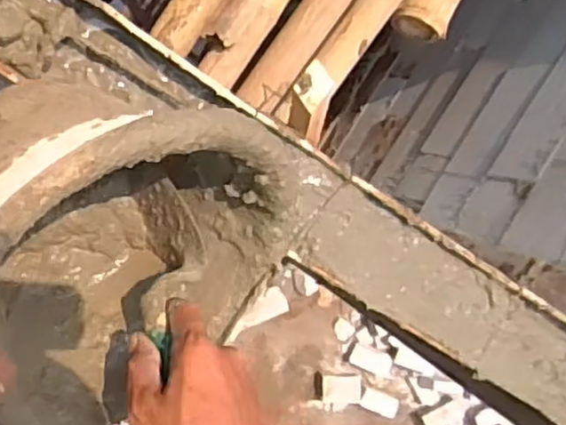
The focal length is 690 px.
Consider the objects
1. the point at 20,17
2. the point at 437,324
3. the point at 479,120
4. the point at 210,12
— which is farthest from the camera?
the point at 479,120

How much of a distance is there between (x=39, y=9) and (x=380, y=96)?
2209 millimetres

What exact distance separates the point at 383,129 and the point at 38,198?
2.366 metres

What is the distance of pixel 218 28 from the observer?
3.639ft

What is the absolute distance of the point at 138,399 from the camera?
0.412 metres

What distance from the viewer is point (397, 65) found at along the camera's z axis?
106.24 inches

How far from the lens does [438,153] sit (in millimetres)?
2247

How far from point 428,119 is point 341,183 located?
169.3 centimetres

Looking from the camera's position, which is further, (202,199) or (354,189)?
(354,189)

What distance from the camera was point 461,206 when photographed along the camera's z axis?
1.999m

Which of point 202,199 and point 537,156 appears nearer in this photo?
point 202,199

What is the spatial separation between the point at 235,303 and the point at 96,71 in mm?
339

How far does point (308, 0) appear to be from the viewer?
3.860ft

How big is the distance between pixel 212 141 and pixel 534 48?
1882 millimetres

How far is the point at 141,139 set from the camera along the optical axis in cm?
35.1

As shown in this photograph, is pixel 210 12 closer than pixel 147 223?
No

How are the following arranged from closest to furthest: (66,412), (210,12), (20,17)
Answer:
(66,412), (20,17), (210,12)

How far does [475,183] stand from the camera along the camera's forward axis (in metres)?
2.018

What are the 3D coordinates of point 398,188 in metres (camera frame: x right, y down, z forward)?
(0.359, -0.083, 2.319)

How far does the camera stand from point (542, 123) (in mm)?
1911

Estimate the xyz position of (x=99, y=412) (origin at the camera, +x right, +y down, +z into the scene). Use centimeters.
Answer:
(-13.0, 14.1, 48.2)

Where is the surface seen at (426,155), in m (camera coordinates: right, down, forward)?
(0.439, -0.186, 2.293)

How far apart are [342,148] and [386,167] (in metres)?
0.396
